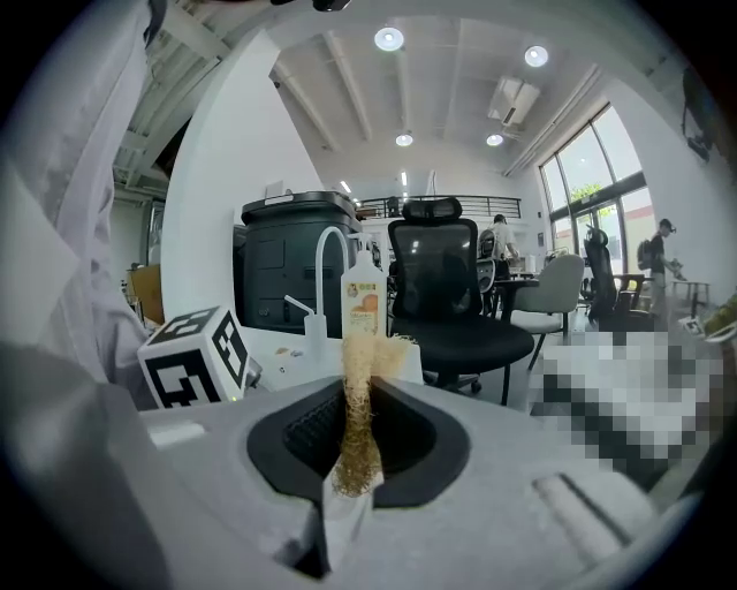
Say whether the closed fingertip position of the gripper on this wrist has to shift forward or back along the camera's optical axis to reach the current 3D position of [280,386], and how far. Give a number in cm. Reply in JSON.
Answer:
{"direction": "forward", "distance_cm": 31.4}

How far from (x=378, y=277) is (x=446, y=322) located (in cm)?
58.4

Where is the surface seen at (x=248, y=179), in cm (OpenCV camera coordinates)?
(-137.3, -130.4, 158.9)

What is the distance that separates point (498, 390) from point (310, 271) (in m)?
1.258

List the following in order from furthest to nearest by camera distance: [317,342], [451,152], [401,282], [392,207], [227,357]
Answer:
[392,207]
[451,152]
[401,282]
[317,342]
[227,357]

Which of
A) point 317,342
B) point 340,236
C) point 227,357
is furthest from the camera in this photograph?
point 340,236

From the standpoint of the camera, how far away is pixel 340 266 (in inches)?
27.70

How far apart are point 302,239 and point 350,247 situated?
0.690ft

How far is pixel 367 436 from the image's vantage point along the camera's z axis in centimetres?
9.2

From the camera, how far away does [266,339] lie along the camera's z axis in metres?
0.534

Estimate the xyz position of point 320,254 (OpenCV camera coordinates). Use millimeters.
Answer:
(-110, -90, 412)

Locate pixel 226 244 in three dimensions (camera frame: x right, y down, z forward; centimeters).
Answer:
(-59.7, -19.6, 61.3)

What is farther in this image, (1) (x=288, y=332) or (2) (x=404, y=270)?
(2) (x=404, y=270)

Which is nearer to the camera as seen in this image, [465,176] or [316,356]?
[316,356]

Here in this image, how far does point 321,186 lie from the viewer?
11.101 ft

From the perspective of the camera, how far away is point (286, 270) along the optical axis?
68.8 cm

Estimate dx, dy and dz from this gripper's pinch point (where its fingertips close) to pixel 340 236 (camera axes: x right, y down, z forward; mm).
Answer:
(-74, -225, 429)

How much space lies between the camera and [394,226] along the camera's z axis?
1014 mm

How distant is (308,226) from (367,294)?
1.578 ft

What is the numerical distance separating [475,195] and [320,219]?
6707 mm

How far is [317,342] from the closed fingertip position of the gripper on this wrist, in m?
0.337

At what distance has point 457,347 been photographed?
498 millimetres

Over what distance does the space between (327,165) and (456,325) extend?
699.4 cm

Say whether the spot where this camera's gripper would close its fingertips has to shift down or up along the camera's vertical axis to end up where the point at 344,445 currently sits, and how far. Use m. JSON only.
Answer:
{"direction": "down", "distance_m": 0.048}

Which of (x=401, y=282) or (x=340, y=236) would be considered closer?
(x=340, y=236)

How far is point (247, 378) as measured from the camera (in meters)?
0.137

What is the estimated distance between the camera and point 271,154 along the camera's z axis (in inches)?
74.02
